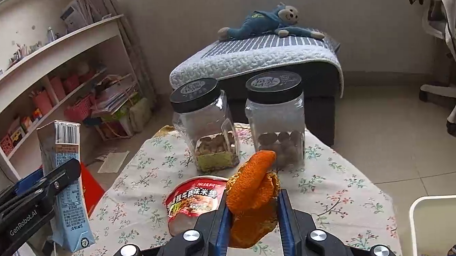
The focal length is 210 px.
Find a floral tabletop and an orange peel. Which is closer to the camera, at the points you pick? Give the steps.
Floral tabletop: at (327, 191), depth ~ 33.6 cm
Orange peel: at (253, 194), depth ~ 9.9 cm
Comparison: 9.9 < 33.6
Answer: orange peel
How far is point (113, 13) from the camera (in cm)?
86.7
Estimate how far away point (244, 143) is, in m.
0.467
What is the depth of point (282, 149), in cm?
37.6
